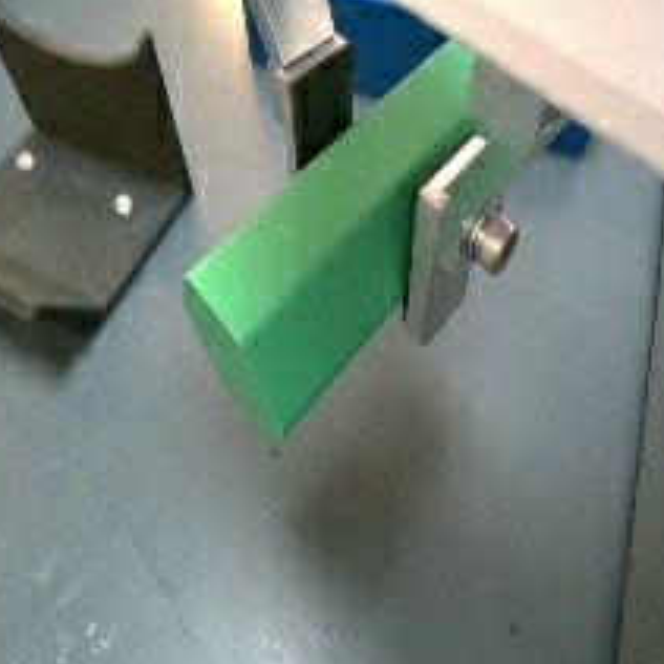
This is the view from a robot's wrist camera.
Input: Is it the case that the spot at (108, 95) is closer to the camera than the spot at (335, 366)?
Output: No.
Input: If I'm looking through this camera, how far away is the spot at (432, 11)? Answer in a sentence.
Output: In this image, the depth of the spot at (432, 11) is roughly 6.8 cm.
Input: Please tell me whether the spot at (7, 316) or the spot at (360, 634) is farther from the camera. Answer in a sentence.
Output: Between the spot at (7, 316) and the spot at (360, 634), the one lying at greater depth is the spot at (7, 316).
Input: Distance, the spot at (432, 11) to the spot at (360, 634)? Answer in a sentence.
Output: Going straight from the spot at (432, 11) to the spot at (360, 634) covers 16.1 cm.
